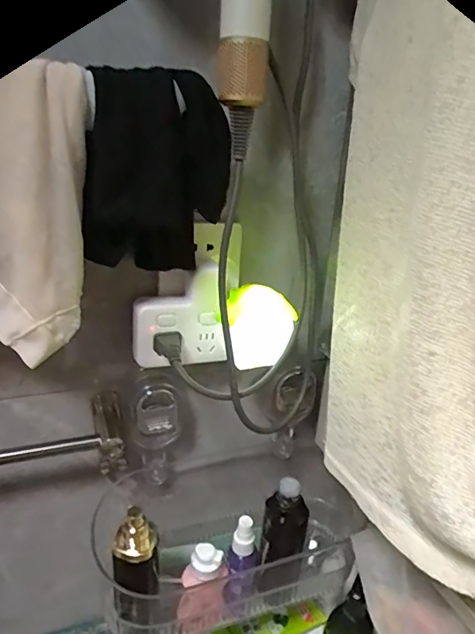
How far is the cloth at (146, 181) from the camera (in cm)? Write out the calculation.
Edge pixels: (156, 67), (156, 271)
Actual size ≈ 17.3 cm
Size in the image = 271 − 67 = 204 px
Focal length ≈ 470 px
Distance from the camera = focal length × actual size / size in the image = 470 × 17.3 / 204 = 39.9 cm
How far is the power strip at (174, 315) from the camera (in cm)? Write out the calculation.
Edge pixels: (207, 263), (207, 363)
Actual size ≈ 9.7 cm
Size in the image = 363 − 263 = 100 px
Distance from the camera = focal length × actual size / size in the image = 470 × 9.7 / 100 = 45.6 cm
